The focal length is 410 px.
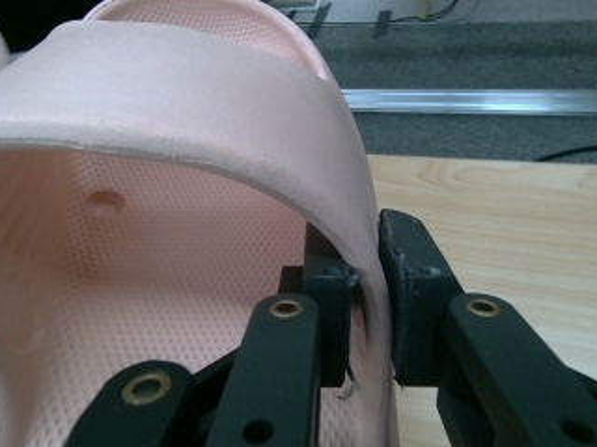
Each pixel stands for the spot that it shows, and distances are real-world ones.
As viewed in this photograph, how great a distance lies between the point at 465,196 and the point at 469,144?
85.6 centimetres

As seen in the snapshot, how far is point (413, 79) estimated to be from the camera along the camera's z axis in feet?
4.150

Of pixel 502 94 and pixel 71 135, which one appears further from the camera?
pixel 502 94

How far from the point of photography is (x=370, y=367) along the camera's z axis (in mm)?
90

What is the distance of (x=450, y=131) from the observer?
3.697 ft

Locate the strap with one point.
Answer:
(215, 103)

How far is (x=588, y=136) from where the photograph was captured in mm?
993

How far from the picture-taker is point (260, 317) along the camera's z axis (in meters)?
0.070

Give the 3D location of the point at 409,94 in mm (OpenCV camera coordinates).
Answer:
(345, -403, 1235)

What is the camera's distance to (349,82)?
1339 millimetres

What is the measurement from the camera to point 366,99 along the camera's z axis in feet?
4.180

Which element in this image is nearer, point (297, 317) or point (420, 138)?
point (297, 317)

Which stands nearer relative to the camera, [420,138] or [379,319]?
[379,319]

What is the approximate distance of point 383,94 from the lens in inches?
49.77

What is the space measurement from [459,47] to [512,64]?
18.0cm

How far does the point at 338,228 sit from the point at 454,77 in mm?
1315

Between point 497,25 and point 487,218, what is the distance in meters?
1.263

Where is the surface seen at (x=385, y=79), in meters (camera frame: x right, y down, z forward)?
(0.283, -0.471, 1.301)
